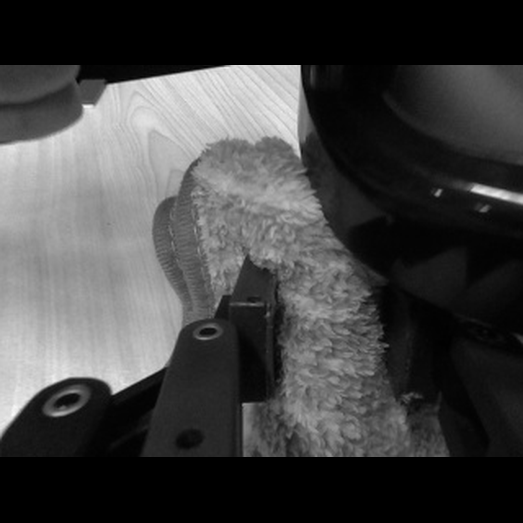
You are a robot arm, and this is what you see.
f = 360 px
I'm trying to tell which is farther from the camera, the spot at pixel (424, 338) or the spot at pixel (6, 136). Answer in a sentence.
Between the spot at pixel (424, 338) and the spot at pixel (6, 136), the greater distance from the camera belongs to the spot at pixel (6, 136).
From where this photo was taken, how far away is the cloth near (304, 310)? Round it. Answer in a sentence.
The distance from the camera to the cloth near (304, 310) is 8 cm.
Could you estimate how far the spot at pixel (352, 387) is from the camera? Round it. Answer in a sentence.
The camera is separated from the spot at pixel (352, 387) by 8 cm.
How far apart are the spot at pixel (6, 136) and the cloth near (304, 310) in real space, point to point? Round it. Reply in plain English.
Straight-line distance, the spot at pixel (6, 136) to the cloth near (304, 310): 11 cm.
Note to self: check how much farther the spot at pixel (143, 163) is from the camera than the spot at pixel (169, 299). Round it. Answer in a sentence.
The spot at pixel (143, 163) is farther from the camera than the spot at pixel (169, 299) by 7 cm.
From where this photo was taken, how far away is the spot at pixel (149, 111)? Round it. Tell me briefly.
The depth of the spot at pixel (149, 111) is 29 cm.
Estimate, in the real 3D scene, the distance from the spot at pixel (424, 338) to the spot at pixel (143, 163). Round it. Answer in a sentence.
Going straight from the spot at pixel (424, 338) to the spot at pixel (143, 163) covers 22 cm.
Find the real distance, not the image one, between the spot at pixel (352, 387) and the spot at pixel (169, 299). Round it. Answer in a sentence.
The direct distance between the spot at pixel (352, 387) and the spot at pixel (169, 299) works out to 11 cm.
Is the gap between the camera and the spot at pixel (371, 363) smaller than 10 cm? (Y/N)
Y
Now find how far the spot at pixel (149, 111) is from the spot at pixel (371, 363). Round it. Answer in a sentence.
A straight line from the spot at pixel (371, 363) to the spot at pixel (149, 111) would be 28 cm long.
